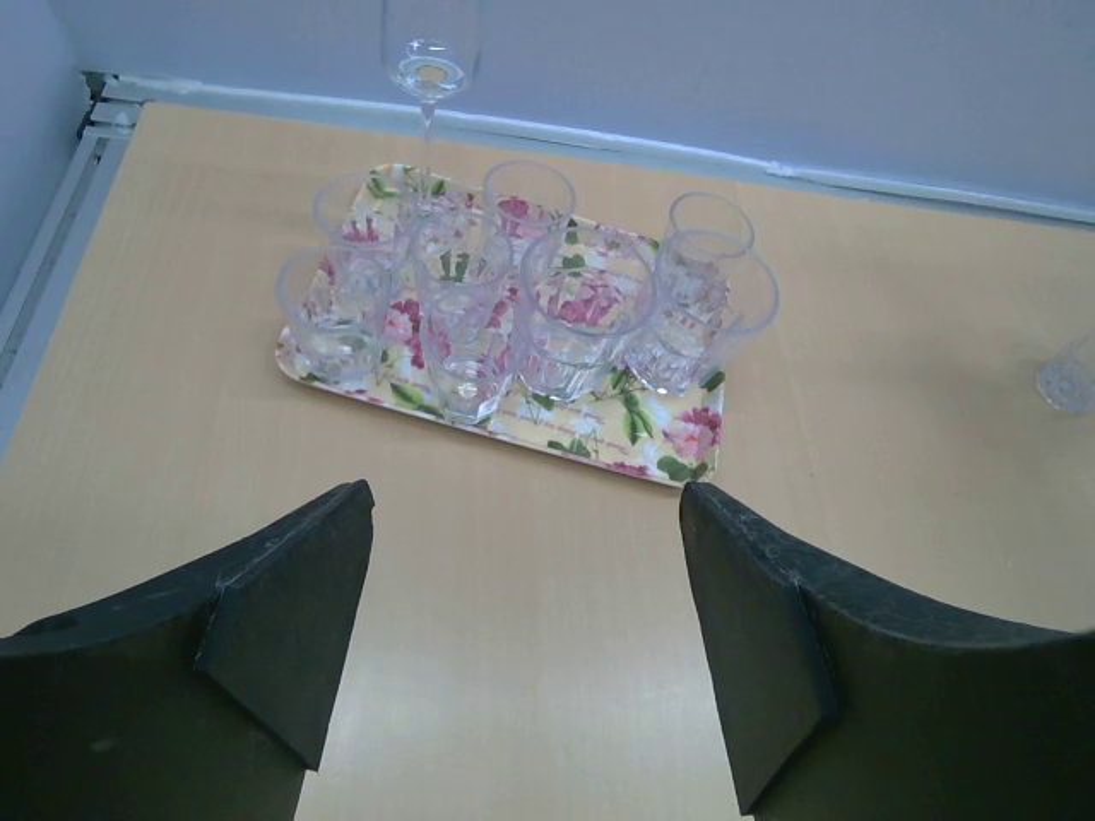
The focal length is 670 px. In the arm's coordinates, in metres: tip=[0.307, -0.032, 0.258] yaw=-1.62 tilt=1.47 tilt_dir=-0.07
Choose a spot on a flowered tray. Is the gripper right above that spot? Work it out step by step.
Flowered tray: at (633, 431)
Going straight down, the gripper lands at: (454, 703)
Error right in the picture ≈ 0.108 m
Error up in the picture ≈ 0.175 m
Picture right, in the arm's axes = (cos(yaw), sin(yaw)) = (cos(-1.62), sin(-1.62)) = (-0.049, -0.999)
Picture up, in the arm's axes = (-sin(yaw), cos(yaw)) = (0.999, -0.049)
Move = error right × picture right + error up × picture up = 0.108 × (-0.049, -0.999) + 0.175 × (0.999, -0.049) = (0.170, -0.116) m
Goal = tip + move = (0.307, -0.032) + (0.170, -0.116) = (0.477, -0.148) m
Distance to move = √(0.170² + (-0.116)²) = 0.206 m
Lined up (within 0.02 m)? 0.206 ≥ 0.02, so no
